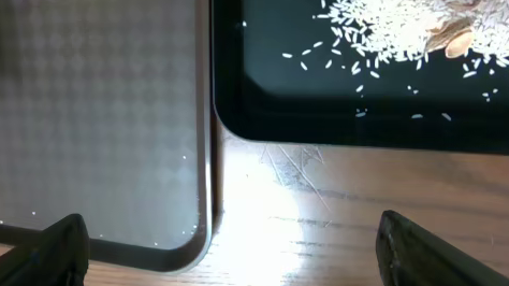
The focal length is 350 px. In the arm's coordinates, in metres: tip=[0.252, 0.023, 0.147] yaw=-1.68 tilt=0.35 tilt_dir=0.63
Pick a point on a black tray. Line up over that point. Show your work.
Black tray: pixel (282, 102)
Going straight down, the gripper lands at: (275, 138)
Gap right in the image ≈ 0.001 m
Gap up in the image ≈ 0.018 m
Image right, in the arm's axes = (cos(yaw), sin(yaw)) = (cos(-1.68), sin(-1.68)) = (-0.109, -0.994)
Image up, in the arm's axes = (-sin(yaw), cos(yaw)) = (0.994, -0.109)
Move = gap right × image right + gap up × image up = 0.001 × (-0.109, -0.994) + 0.018 × (0.994, -0.109) = (0.018, -0.003) m
Goal = tip + move = (0.252, 0.023) + (0.018, -0.003) = (0.270, 0.020) m
Distance to move = √(0.018² + (-0.003)²) = 0.018 m
Lined up before moving (within 0.02 m)? 0.018 < 0.02, so yes
